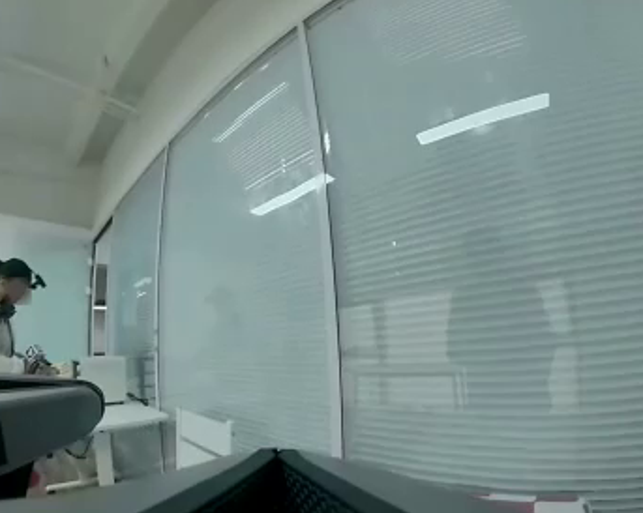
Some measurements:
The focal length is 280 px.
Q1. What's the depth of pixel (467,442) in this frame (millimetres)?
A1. That's 454 millimetres.

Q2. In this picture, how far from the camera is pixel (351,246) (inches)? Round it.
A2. Looks like 28 inches.

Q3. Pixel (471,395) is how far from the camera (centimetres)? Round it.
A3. Its depth is about 48 centimetres.

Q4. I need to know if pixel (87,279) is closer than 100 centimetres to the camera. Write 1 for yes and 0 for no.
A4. 0

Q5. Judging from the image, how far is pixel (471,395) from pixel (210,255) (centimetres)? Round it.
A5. ~98 centimetres

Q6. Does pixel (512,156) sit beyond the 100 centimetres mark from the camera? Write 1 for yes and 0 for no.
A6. 0

